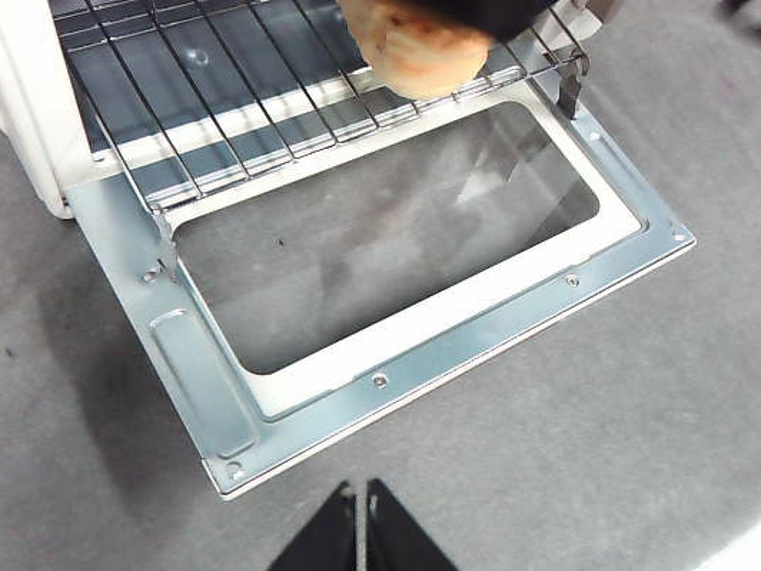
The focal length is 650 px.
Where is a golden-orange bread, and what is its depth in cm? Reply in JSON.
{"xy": [424, 53], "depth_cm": 28.5}
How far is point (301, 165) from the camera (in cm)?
35.7
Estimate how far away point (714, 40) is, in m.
0.512
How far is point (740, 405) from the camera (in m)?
0.378
